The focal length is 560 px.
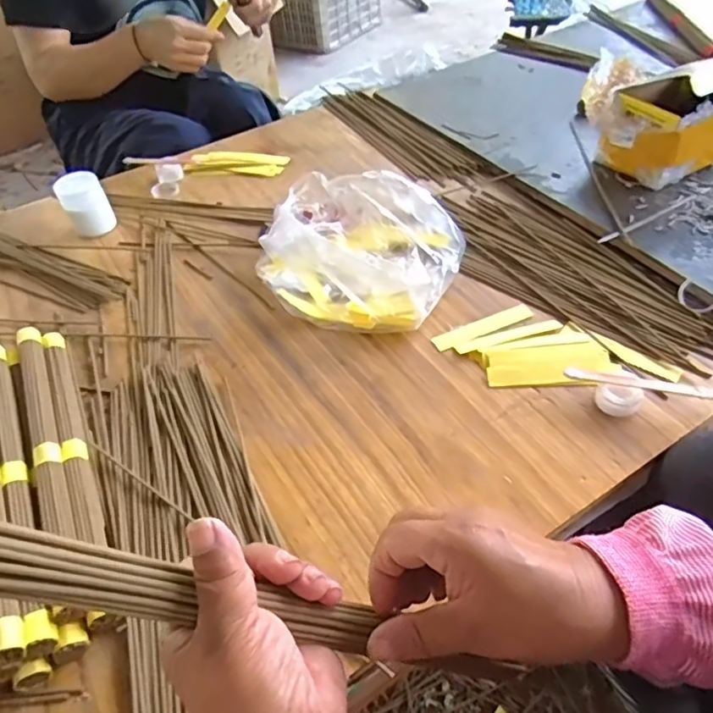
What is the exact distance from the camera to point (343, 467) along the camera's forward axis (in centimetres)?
47.9

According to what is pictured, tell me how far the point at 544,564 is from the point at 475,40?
231.5cm

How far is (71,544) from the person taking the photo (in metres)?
0.238

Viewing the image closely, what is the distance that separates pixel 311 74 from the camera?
212.3cm

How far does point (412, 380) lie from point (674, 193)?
41.8 cm

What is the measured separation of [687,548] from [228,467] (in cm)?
34.5

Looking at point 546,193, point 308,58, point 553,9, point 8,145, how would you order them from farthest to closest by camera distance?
point 308,58, point 8,145, point 553,9, point 546,193

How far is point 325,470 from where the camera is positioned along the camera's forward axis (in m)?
0.479

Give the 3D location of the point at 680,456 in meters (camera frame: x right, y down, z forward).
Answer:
(0.264, 0.082, 0.459)

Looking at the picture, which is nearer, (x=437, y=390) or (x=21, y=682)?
(x=21, y=682)

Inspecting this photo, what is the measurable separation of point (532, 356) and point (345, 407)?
0.187 meters

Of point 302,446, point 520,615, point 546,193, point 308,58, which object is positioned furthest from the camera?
point 308,58

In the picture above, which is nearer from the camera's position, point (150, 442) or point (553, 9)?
point (150, 442)

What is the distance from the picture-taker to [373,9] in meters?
2.383

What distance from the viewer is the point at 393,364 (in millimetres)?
556

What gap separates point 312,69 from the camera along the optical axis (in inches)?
84.25

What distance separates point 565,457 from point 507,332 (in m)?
0.149

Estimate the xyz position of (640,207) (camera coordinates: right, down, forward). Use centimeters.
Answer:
(33.6, -17.7, 66.5)

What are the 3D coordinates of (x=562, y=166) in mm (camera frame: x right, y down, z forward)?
(273, -252, 744)

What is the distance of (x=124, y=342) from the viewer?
597mm

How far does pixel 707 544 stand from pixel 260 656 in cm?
20.7

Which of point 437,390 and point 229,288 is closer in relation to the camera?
point 437,390

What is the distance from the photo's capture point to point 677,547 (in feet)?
0.855
